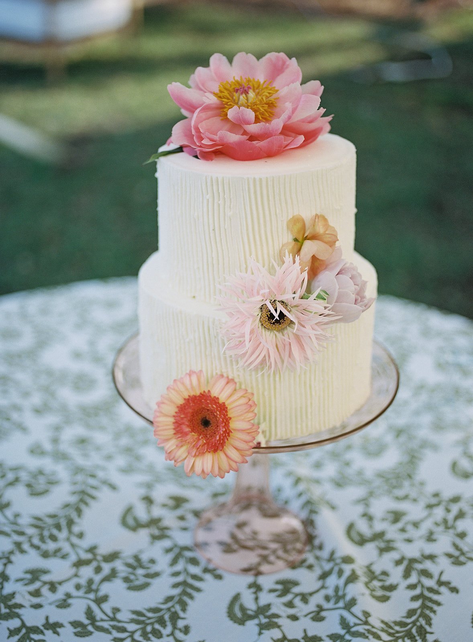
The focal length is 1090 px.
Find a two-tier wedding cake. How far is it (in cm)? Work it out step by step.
Pixel: (254, 269)
Endpoints: (235, 468), (264, 57)
Apparent size = √((264 − 235)² + (468 − 57)²) = 412 px
True size ≈ 32.9 cm
Distance from the camera = focal length × true size ÷ apparent size = 1090 × 32.9 ÷ 412 = 87.0 cm
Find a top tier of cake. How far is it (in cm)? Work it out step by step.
Pixel: (247, 208)
Endpoints: (159, 243), (353, 170)
Apparent size = √((353 − 159)² + (243 − 170)²) = 207 px
True size ≈ 16.6 cm
Distance from the camera = focal length × true size ÷ apparent size = 1090 × 16.6 ÷ 207 = 87.4 cm
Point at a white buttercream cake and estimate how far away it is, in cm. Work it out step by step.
Pixel: (223, 249)
Endpoints: (231, 159), (275, 439)
Apparent size = √((275 − 231)² + (439 − 159)²) = 283 px
True size ≈ 23.2 cm
Distance from the camera = focal length × true size ÷ apparent size = 1090 × 23.2 ÷ 283 = 89.4 cm
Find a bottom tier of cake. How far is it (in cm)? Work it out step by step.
Pixel: (273, 393)
Endpoints: (140, 329), (370, 389)
Apparent size = √((370 − 140)² + (389 − 329)²) = 238 px
True size ≈ 19.8 cm
Distance from the camera = focal length × true size ÷ apparent size = 1090 × 19.8 ÷ 238 = 90.7 cm
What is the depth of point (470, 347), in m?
1.29
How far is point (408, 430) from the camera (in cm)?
116.5
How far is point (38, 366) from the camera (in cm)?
126.6
